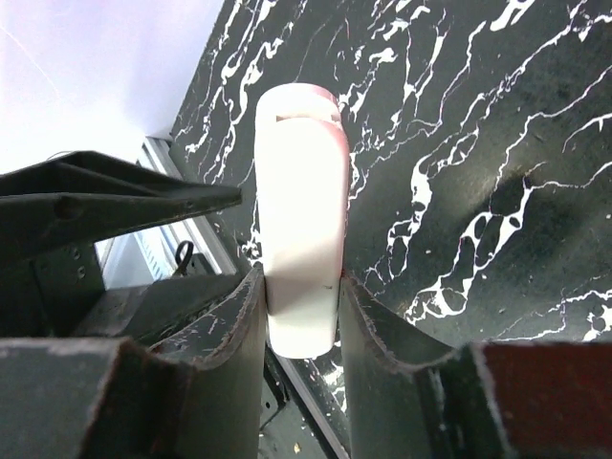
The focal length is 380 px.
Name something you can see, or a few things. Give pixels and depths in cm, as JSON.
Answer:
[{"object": "stapler", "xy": [298, 220], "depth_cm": 11.9}]

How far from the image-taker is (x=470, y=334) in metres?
0.238

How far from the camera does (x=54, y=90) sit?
428mm

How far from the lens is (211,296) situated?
0.613ft

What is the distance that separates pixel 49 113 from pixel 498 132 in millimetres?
488

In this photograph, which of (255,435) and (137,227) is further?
(137,227)

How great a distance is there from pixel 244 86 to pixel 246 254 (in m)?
0.174

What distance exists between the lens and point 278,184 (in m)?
0.113

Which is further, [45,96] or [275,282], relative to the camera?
[45,96]

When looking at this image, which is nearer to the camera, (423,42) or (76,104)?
(423,42)

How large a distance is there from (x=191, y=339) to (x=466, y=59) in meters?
0.240

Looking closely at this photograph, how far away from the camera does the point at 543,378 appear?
0.106ft

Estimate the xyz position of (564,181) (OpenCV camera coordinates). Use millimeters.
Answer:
(139, -29, 202)

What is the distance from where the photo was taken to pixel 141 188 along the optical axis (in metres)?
0.170

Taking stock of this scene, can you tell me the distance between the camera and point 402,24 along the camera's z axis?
0.265 m

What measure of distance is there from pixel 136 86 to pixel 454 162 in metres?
0.415

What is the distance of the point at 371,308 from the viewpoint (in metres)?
0.102

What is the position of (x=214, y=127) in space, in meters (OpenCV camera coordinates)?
(-0.107, -0.120, 0.422)
